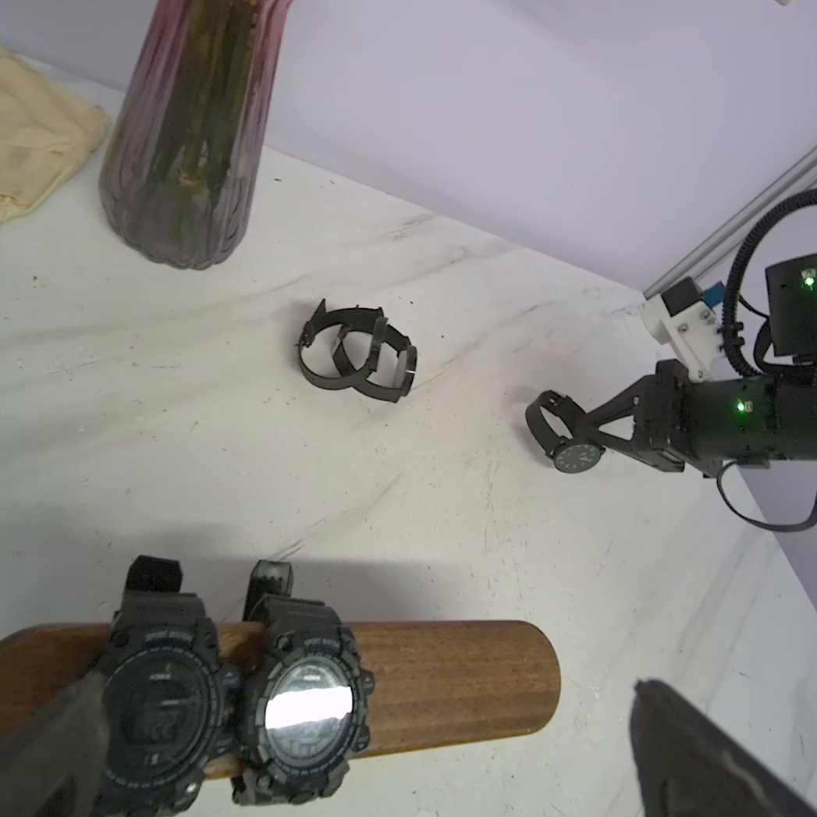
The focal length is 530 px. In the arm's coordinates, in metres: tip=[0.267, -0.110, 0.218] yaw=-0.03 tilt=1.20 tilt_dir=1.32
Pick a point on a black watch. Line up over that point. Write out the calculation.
Black watch: at (171, 684)
Going straight down, the gripper lands at: (212, 779)
Error right in the image ≈ -0.019 m
Error up in the image ≈ 0.022 m
Image right, in the arm's axes = (cos(yaw), sin(yaw)) = (cos(-0.03), sin(-0.03)) = (1.000, -0.030)
Image up, in the arm's axes = (-sin(yaw), cos(yaw)) = (0.030, 1.000)
Move = error right · image right + error up · image up = -0.019 · (1.000, -0.030) + 0.022 · (0.030, 1.000) = (-0.018, 0.023) m
Goal = tip + move = (0.267, -0.110) + (-0.018, 0.023) = (0.249, -0.087) m
Length of the move = √((-0.018)² + 0.023²) = 0.029 m
Lined up already (within 0.02 m)? 0.029 ≥ 0.02, so no
